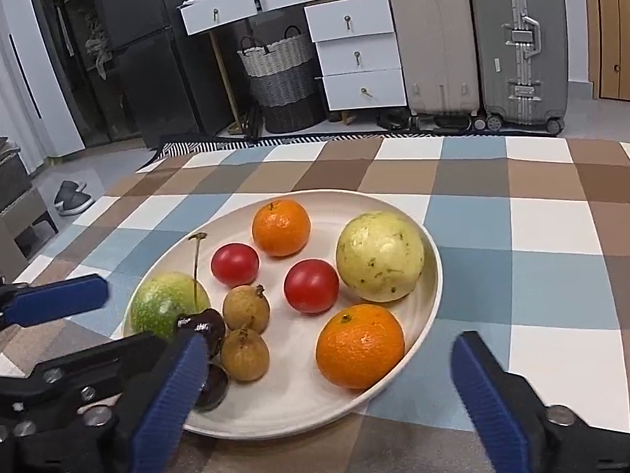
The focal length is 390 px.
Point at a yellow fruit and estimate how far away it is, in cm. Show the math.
Pixel: (379, 256)
Opposite edges: (336, 245), (425, 264)
Size in the image = √((425 − 336)² + (264 − 245)²) = 91 px
Real size ≈ 5.2 cm
Distance = focal length × real size / size in the image = 390 × 5.2 / 91 = 22.3 cm
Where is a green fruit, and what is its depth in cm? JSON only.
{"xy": [164, 304], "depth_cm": 19.6}
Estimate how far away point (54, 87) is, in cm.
253.5
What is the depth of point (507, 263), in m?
0.248
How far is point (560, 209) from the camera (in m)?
0.279
